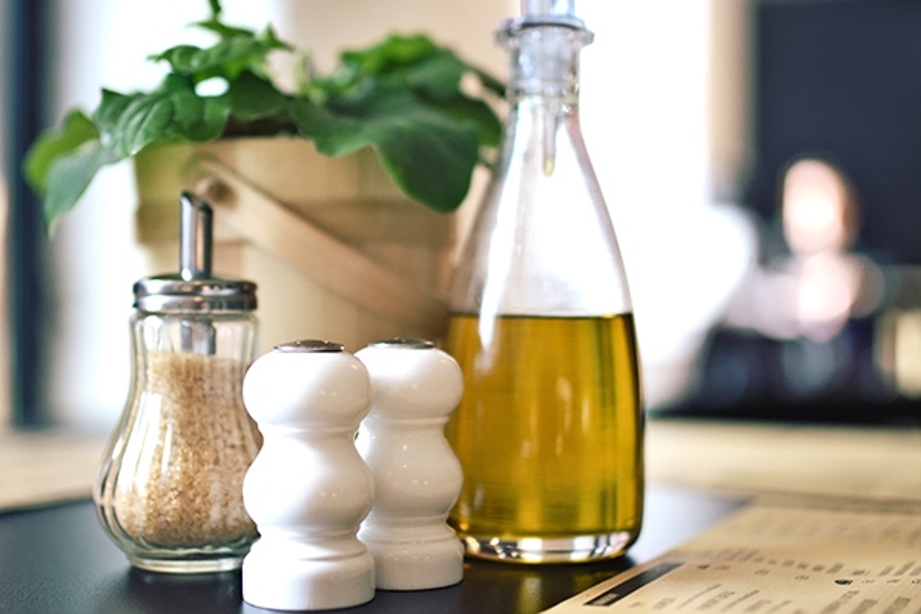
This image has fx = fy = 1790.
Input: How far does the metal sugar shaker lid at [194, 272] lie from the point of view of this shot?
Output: That's 0.777 m.
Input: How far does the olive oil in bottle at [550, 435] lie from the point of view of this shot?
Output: That's 0.780 m.
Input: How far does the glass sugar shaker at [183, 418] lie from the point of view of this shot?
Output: That's 0.757 m.
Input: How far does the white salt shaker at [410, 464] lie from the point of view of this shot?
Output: That's 0.734 m.
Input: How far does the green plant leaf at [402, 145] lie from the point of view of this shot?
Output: That's 0.835 m.
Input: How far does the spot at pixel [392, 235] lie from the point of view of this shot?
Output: That's 0.889 m.
